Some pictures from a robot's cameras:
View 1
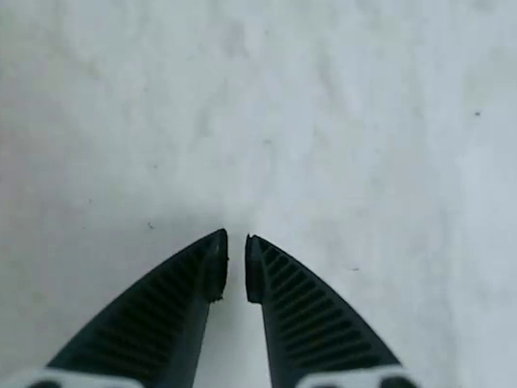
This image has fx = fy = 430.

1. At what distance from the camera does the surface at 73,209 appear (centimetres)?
That's 16.7 cm.
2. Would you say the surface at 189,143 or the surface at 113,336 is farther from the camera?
The surface at 189,143 is the farther one.
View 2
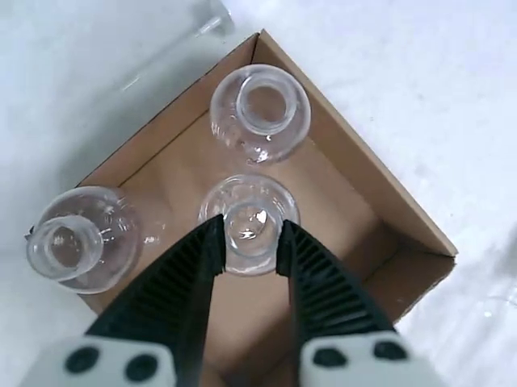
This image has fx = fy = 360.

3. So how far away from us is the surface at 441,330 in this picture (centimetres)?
24.2 cm.
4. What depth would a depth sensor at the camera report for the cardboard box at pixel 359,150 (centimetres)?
Its depth is about 19.8 cm.
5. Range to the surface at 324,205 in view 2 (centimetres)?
Its depth is about 24.2 cm.
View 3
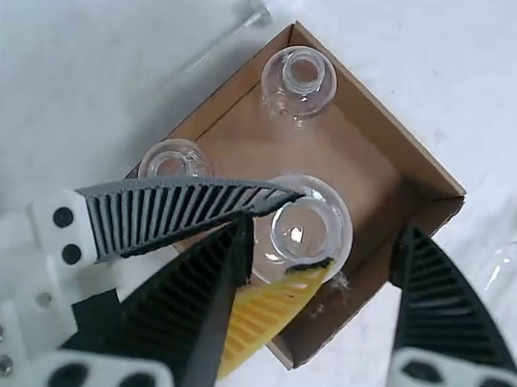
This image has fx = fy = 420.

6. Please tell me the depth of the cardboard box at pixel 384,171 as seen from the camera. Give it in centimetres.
Looks like 31.5 cm.
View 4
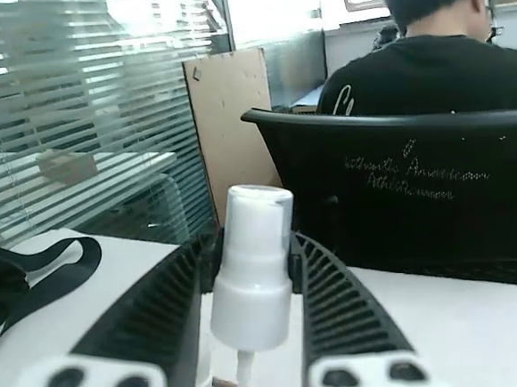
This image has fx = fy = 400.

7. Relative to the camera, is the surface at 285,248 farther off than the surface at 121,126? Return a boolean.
False
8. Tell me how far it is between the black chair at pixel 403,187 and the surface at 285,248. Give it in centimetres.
Around 44.6 cm, point to point.
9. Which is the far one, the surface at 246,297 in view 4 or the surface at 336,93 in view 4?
I'd go with the surface at 336,93 in view 4.
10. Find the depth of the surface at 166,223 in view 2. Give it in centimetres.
It's roughly 23.3 cm from the lens.
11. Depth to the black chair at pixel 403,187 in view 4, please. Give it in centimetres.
Roughly 53.9 cm.
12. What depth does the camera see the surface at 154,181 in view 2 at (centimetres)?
23.3 cm or so.
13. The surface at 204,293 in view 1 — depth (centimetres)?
About 11.9 cm.
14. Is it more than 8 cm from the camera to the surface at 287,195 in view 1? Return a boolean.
True
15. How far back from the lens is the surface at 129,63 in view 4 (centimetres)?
That's 105.7 cm.
